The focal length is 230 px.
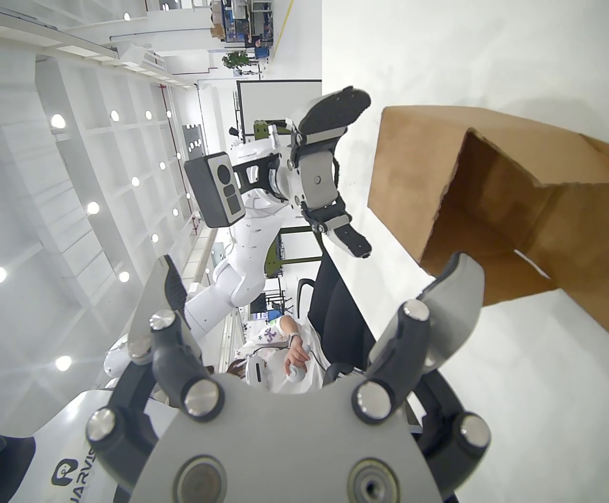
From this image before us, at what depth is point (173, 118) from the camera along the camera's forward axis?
18.851ft

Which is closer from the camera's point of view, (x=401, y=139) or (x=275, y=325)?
(x=401, y=139)

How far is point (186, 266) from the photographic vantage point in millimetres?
5818

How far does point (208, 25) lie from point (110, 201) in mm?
3715

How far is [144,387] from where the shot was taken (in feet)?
0.23

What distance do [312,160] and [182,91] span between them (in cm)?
708.0

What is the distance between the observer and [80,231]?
142.92 inches

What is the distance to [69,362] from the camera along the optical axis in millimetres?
3141

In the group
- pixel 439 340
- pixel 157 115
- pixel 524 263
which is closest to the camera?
pixel 439 340

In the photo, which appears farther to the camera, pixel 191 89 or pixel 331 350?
pixel 191 89

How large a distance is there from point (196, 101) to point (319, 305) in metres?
6.58

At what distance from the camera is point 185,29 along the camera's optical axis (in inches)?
152.35

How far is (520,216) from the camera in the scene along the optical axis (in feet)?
0.48

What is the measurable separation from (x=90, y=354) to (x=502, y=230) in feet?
17.65

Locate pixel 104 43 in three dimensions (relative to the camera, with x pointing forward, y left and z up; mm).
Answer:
(3598, 3513, 3379)

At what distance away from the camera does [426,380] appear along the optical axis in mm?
77

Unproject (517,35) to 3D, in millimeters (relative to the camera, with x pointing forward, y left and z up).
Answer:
(127, -139, 127)

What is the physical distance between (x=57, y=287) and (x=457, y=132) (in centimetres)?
512.0

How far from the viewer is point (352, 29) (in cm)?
33.3

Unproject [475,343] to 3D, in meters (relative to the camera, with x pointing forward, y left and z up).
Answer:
(0.196, -0.159, -0.100)

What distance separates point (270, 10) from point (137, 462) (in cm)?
527.8

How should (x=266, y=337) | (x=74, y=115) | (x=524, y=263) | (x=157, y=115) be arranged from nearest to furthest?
1. (x=524, y=263)
2. (x=266, y=337)
3. (x=74, y=115)
4. (x=157, y=115)

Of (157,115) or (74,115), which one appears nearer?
(74,115)
